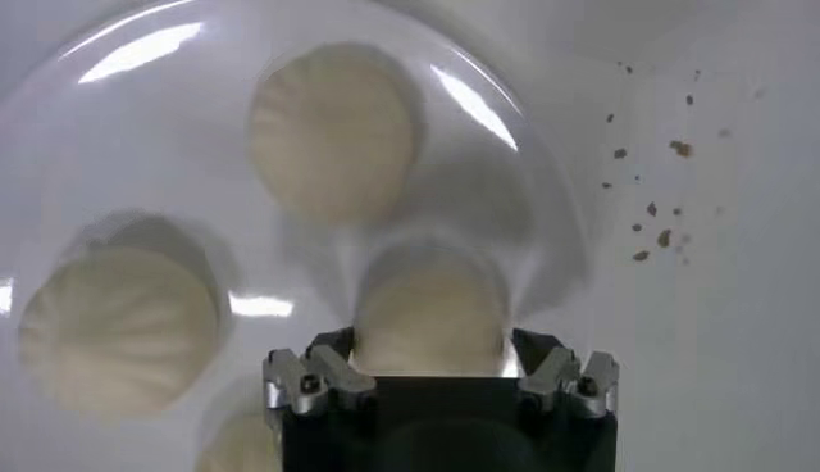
Width of the others greater than 2 inches? Answer yes or no.
Answer:
yes
What is the distance between the camera and the others? I need it in inches.
Answer:
approximately 8.4 inches
